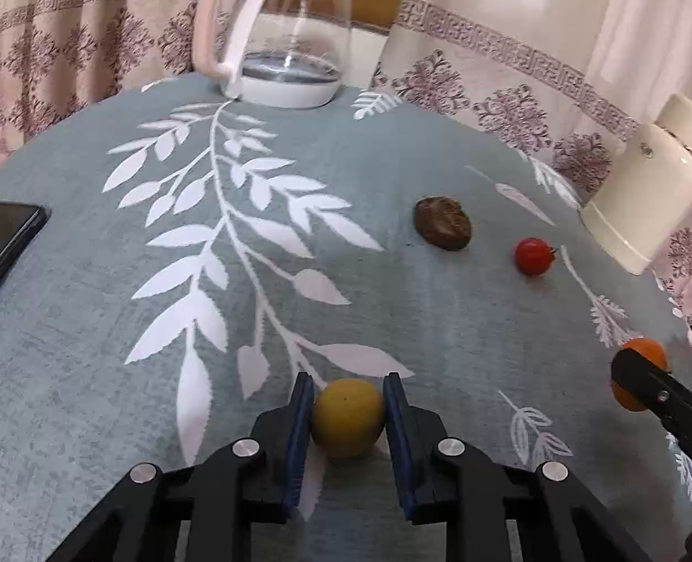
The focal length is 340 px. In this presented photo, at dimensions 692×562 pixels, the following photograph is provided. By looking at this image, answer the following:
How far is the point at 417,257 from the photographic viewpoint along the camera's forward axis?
20.7 centimetres

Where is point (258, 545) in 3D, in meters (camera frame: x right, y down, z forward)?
(-0.028, 0.083, 0.082)

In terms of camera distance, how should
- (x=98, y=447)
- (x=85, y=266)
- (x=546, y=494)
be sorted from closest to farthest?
(x=546, y=494) → (x=98, y=447) → (x=85, y=266)

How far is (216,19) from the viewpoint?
24.0cm

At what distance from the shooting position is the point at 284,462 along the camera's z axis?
0.070 meters

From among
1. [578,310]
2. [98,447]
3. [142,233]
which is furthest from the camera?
[578,310]

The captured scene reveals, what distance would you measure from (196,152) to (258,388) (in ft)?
0.615

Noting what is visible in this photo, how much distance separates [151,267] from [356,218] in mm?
126

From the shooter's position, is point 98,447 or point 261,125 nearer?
point 98,447

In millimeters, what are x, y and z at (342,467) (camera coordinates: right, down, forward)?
(-1, 66, 109)

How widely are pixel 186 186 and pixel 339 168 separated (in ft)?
0.380

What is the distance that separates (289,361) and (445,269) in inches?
4.64

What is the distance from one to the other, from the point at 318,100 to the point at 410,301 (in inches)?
11.40

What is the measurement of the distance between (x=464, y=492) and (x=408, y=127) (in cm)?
39.3

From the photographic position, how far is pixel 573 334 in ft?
0.654

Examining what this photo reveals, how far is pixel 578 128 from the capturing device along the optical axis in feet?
1.586

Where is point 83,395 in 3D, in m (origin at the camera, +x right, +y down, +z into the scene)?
(-0.098, 0.041, 0.094)

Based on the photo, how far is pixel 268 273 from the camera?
0.164 m

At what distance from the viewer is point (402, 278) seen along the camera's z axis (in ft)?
0.621

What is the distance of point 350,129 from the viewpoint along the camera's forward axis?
0.325 m

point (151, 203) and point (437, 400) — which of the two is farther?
point (151, 203)

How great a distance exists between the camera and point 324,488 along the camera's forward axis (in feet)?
0.334
